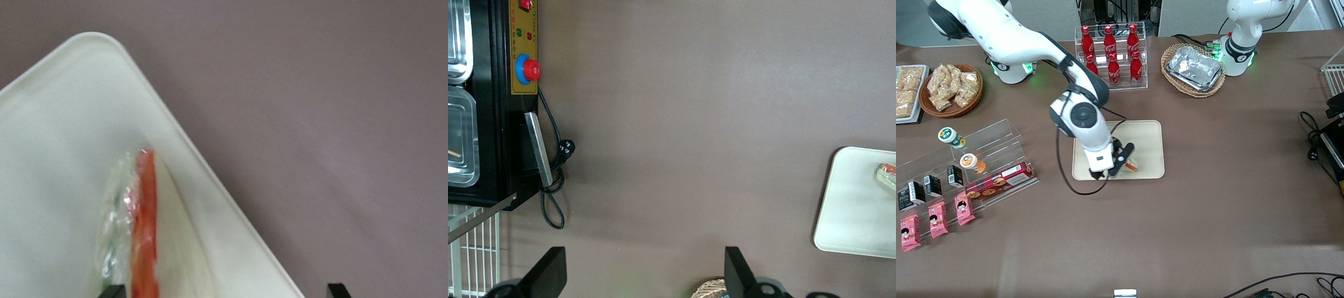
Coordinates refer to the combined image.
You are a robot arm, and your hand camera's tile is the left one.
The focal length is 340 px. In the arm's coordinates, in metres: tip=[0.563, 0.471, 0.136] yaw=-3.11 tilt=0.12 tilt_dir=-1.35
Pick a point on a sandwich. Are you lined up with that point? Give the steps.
Sandwich: pixel (152, 241)
Spot straight below the gripper: (245, 229)
Offset right in the picture ≈ -0.068 m
Offset up in the picture ≈ 0.001 m
Picture right, in the arm's axes = (cos(yaw), sin(yaw)) = (cos(-3.11), sin(-3.11)) = (-1.000, -0.032)
Picture up, in the arm's axes = (-sin(yaw), cos(yaw)) = (0.032, -1.000)
Move = offset right * picture right + offset up * picture up = -0.068 * (-1.000, -0.032) + 0.001 * (0.032, -1.000) = (0.068, 0.001) m
Target = tip + move = (0.563, 0.471) + (0.068, 0.001) = (0.631, 0.472) m
Length of the move = sqrt(0.068^2 + 0.001^2) = 0.068 m
Lined up (within 0.02 m)? 0.068 >= 0.02, so no
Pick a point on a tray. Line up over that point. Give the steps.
Tray: pixel (44, 179)
Spot straight below the gripper: (245, 229)
Offset right in the picture ≈ -0.177 m
Offset up in the picture ≈ 0.049 m
Picture right, in the arm's axes = (cos(yaw), sin(yaw)) = (cos(-3.11), sin(-3.11)) = (-1.000, -0.032)
Picture up, in the arm's axes = (-sin(yaw), cos(yaw)) = (0.032, -1.000)
Move = offset right * picture right + offset up * picture up = -0.177 * (-1.000, -0.032) + 0.049 * (0.032, -1.000) = (0.179, -0.043) m
Target = tip + move = (0.563, 0.471) + (0.179, -0.043) = (0.742, 0.428) m
Length of the move = sqrt(0.179^2 + (-0.043)^2) = 0.184 m
Already lined up (within 0.02 m)? 0.184 >= 0.02, so no
